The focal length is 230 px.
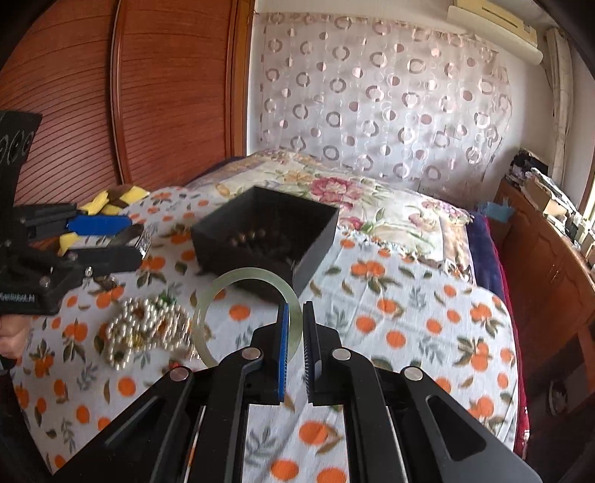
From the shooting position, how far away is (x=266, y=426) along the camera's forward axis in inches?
5.13

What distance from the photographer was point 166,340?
0.178 metres

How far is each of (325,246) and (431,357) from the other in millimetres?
170

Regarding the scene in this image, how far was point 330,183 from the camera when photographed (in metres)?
1.173

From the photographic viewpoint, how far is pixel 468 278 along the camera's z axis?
0.629 m

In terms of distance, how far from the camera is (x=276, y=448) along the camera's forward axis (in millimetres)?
116

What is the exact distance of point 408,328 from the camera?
0.209 m

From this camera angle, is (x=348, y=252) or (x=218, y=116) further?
(x=218, y=116)

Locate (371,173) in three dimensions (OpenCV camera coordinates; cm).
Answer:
(67.1, -62.0, 196.5)

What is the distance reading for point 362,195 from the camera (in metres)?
1.088

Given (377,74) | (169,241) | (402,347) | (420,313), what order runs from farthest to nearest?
(377,74), (169,241), (420,313), (402,347)

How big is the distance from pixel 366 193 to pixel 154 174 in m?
1.025

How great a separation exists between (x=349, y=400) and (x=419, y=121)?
6.748 feet

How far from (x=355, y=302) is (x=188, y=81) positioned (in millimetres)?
1178

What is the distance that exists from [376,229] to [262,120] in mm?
1816

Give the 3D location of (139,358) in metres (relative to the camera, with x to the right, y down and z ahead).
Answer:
(-0.147, 0.107, 0.157)

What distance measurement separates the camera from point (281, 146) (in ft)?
7.095

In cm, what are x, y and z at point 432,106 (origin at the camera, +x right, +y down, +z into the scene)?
(108.5, -110.7, 140.3)

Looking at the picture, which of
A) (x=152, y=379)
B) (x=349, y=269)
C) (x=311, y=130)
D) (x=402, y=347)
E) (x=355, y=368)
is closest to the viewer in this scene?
(x=355, y=368)

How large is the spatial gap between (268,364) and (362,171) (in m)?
2.120

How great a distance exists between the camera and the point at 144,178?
0.822m

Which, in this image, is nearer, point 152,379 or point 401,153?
point 152,379

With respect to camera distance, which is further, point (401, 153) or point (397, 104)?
point (401, 153)
